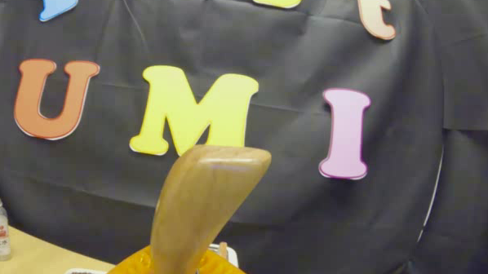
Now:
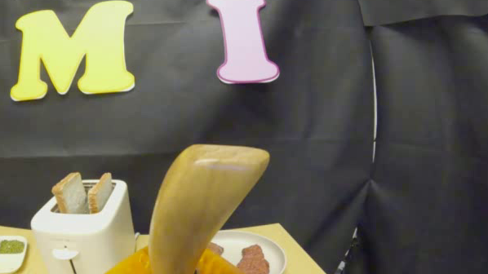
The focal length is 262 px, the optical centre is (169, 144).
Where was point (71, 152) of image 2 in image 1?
hidden
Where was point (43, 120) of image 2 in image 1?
[157, 174]
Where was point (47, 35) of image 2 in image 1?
[175, 95]
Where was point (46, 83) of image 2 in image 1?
[167, 142]
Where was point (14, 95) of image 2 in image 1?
[133, 146]
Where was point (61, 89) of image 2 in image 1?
[182, 151]
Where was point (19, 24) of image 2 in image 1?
[146, 74]
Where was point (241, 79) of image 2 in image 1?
[336, 174]
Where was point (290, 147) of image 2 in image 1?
[356, 230]
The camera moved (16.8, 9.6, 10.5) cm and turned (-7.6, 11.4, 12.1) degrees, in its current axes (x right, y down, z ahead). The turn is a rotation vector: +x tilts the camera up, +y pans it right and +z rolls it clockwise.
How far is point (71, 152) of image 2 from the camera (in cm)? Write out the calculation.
Match in image 1: hidden, so can't triangulate
Depth ≈ 65.7 cm
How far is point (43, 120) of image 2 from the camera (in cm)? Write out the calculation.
Match in image 1: (157, 174)
Lens distortion: too large to triangulate
Depth ≈ 64.4 cm
